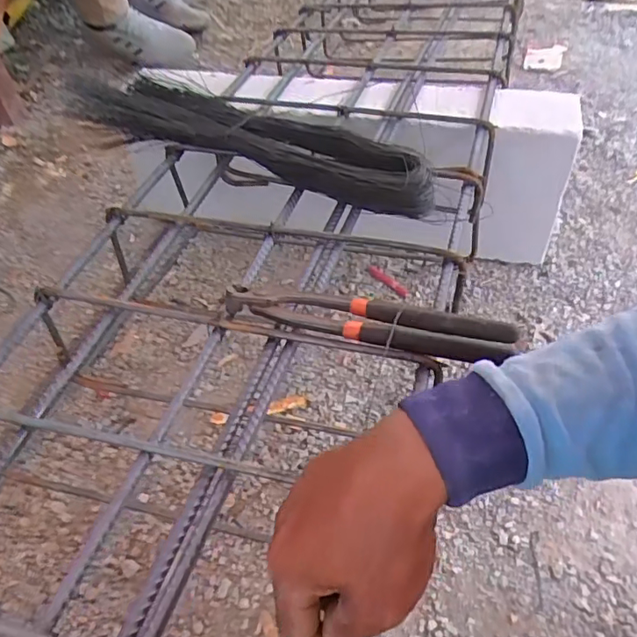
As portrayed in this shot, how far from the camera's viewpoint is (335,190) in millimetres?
526

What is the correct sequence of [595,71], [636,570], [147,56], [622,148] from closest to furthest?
[636,570]
[622,148]
[595,71]
[147,56]

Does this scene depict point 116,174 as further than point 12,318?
Yes

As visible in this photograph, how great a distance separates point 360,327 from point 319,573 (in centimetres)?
19.2

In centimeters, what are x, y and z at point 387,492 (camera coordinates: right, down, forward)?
(3.1, 7.8, 24.9)

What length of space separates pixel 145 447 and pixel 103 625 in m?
0.22

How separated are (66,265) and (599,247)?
0.77 m

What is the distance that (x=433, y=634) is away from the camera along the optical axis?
1.491ft

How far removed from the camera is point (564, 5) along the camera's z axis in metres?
1.40

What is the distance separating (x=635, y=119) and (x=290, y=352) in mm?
908

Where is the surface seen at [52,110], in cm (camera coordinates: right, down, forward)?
(-57.8, -45.0, 121.0)

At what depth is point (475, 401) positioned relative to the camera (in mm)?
258

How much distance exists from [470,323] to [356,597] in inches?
8.73

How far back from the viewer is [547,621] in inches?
17.93

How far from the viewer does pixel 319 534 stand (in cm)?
25.8

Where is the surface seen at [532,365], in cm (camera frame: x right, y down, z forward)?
(10.3, 2.3, 26.8)

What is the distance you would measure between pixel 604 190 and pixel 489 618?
679 millimetres

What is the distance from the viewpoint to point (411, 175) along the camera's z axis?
1.576 ft

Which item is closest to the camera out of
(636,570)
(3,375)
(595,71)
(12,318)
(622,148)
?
(636,570)

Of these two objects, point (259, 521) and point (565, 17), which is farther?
point (565, 17)

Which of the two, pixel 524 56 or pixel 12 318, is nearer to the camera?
pixel 12 318

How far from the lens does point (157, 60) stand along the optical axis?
4.390ft

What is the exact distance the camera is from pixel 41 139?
1109 millimetres
